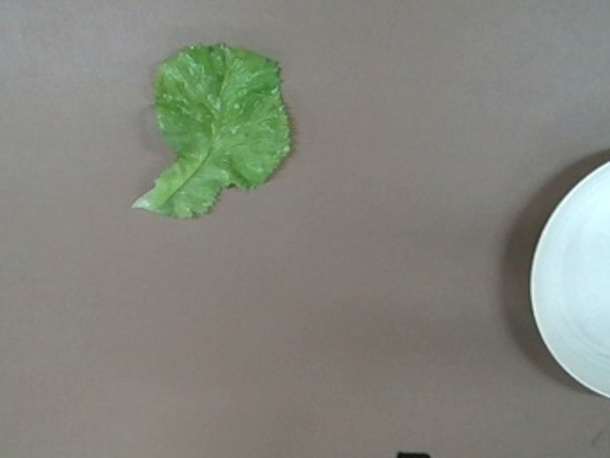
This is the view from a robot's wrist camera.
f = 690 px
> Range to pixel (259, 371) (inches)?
Around 24.9 in.
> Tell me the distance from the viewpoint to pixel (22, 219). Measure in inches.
Depth: 23.6 in.
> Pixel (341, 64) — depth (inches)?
Close to 23.2 in.
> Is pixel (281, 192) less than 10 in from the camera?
No.
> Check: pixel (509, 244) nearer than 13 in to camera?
No.
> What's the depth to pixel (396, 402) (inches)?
The depth is 25.2 in.
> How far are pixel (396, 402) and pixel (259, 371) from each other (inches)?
Best guess: 5.0 in.
